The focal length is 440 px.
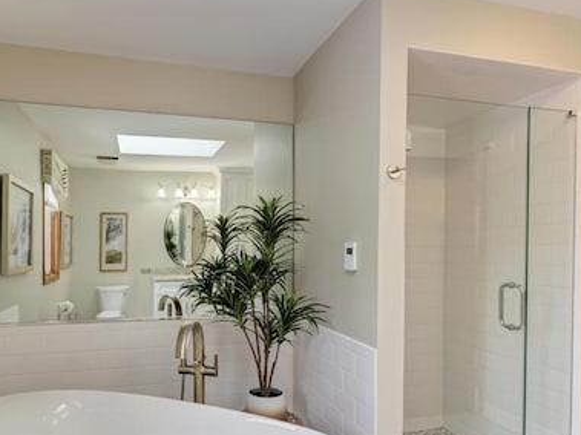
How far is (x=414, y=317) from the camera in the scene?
3.20m

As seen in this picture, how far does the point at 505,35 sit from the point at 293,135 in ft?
3.80

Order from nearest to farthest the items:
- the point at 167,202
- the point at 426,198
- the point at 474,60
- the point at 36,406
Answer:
the point at 36,406 → the point at 474,60 → the point at 167,202 → the point at 426,198

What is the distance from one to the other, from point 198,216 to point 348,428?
1.41m

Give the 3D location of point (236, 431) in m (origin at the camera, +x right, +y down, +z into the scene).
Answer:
(-0.23, 0.92, 1.80)

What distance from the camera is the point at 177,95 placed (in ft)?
8.33

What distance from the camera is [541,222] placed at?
8.36 ft

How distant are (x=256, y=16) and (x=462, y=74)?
3.34ft

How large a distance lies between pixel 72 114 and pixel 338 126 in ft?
4.73

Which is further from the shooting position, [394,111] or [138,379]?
[138,379]

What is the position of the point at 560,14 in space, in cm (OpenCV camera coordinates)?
(123, -93, 234)

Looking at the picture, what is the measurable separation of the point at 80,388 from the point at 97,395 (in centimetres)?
45

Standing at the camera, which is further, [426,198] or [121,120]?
[426,198]

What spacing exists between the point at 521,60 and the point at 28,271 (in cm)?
268

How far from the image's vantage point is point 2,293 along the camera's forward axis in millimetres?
2146

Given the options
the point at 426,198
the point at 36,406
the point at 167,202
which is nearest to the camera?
the point at 36,406

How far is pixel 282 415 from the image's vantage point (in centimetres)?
221

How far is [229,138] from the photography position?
2696mm

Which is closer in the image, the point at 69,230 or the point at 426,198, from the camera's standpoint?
the point at 69,230

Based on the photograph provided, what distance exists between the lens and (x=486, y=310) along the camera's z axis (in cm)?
291

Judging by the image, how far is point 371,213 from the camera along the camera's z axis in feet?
6.39

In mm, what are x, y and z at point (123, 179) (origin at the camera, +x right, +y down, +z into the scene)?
(-988, -218, 2489)

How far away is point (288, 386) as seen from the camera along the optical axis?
8.87ft
